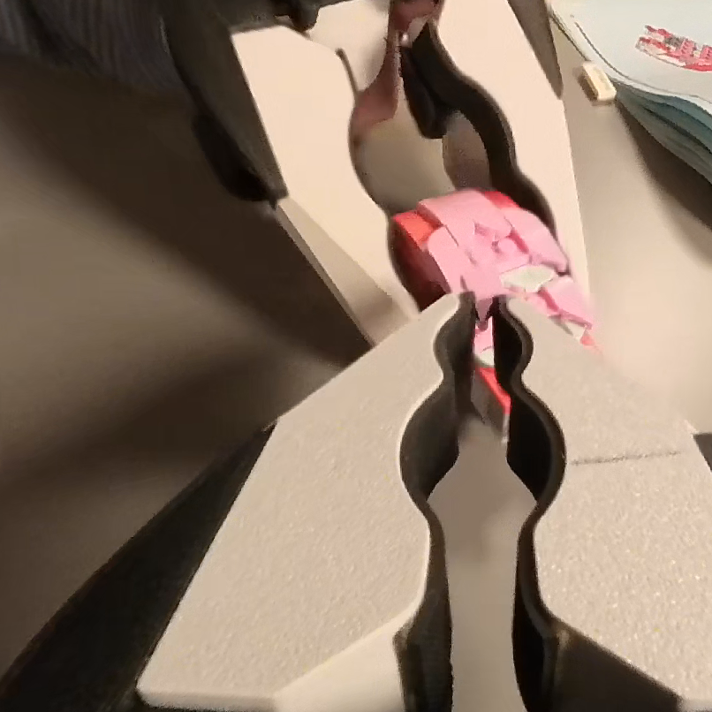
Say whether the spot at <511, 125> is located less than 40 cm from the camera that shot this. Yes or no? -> Yes.
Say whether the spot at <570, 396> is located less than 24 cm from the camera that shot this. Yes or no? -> Yes.
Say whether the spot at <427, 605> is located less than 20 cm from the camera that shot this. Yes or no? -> Yes.
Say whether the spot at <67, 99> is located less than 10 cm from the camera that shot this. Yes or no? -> No.
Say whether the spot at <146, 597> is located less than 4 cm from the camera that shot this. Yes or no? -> No.
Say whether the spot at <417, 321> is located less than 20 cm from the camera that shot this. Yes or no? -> Yes.
